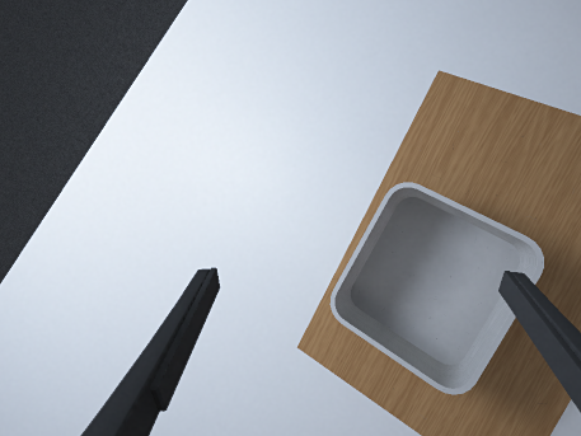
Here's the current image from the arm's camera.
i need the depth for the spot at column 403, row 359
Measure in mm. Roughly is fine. Approximately 360 millimetres.
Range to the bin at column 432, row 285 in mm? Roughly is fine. Approximately 420 millimetres.
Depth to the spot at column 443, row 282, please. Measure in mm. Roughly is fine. Approximately 415 millimetres.
